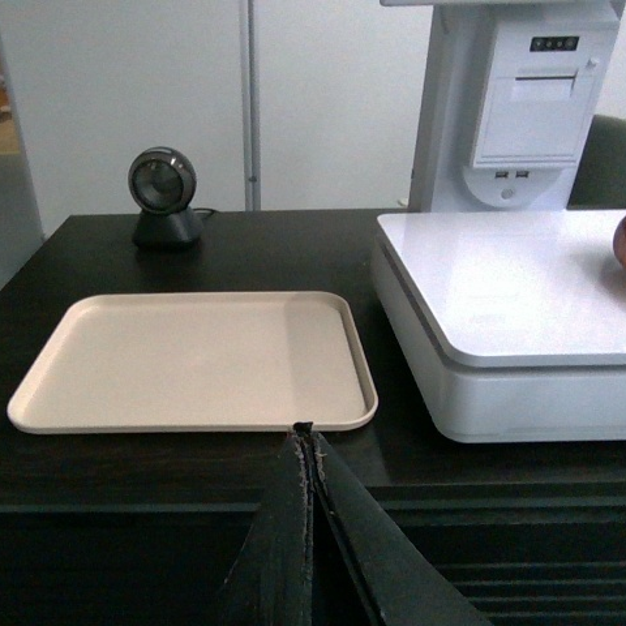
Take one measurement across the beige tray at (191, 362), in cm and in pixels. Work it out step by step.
Physical size: about 30.5 cm
Edges: (33, 364), (365, 360)
Size in the image = sqrt((365 - 33)^2 + (364 - 360)^2) = 332 px
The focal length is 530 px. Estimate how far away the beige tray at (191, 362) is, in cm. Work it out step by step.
Depth = focal length * physical size / size in the image = 530 * 30.5 / 332 = 48.7 cm
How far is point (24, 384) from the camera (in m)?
0.457
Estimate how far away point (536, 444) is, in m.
0.389
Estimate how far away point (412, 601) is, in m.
0.061
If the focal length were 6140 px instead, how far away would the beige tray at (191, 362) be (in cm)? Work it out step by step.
Depth = focal length * physical size / size in the image = 6140 * 30.5 / 332 = 564.1 cm
